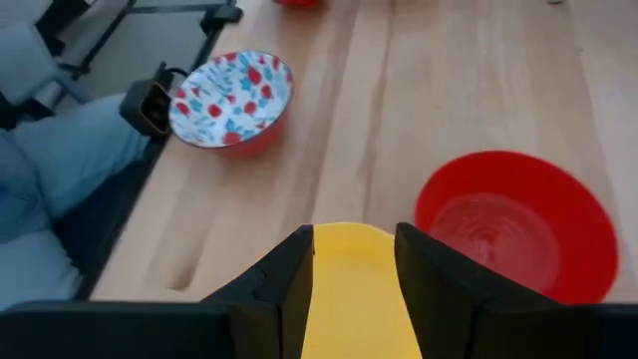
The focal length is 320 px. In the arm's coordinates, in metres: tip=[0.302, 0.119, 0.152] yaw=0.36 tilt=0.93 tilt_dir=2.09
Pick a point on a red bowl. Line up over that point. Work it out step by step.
Red bowl: at (505, 207)
Where the gripper would land: (378, 312)
Error right in the picture ≈ 0.106 m
Error up in the picture ≈ 0.073 m
Picture right, in the arm's axes = (cos(yaw), sin(yaw)) = (cos(0.36), sin(0.36)) = (0.936, 0.352)
Picture up, in the arm's axes = (-sin(yaw), cos(yaw)) = (-0.352, 0.936)
Move = error right · picture right + error up · picture up = 0.106 · (0.936, 0.352) + 0.073 · (-0.352, 0.936) = (0.074, 0.106) m
Goal = tip + move = (0.302, 0.119) + (0.074, 0.106) = (0.376, 0.225) m
Length of the move = √(0.074² + 0.106²) = 0.129 m
Lined up before moving (within 0.02 m)? 0.129 ≥ 0.02, so no
